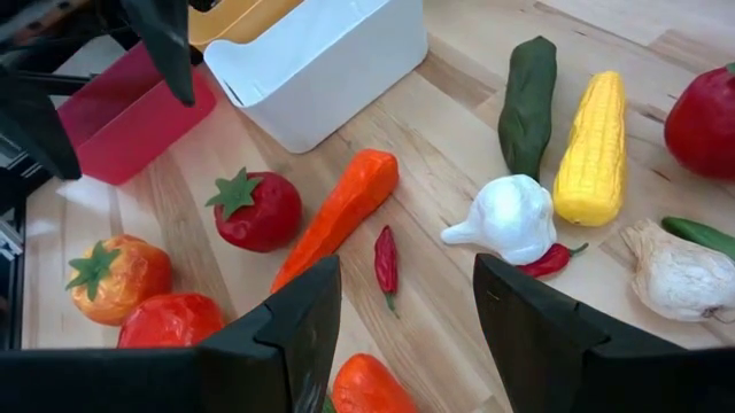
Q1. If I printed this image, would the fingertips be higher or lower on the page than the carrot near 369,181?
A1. lower

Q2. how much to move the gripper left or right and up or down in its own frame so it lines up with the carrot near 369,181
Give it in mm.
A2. left by 13, down by 27

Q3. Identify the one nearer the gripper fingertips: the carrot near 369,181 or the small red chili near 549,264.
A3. small red chili

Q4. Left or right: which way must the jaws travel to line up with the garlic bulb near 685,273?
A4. right

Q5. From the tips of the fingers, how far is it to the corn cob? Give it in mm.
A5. 173

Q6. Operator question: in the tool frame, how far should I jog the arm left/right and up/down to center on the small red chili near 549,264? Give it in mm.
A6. right by 99, down by 57

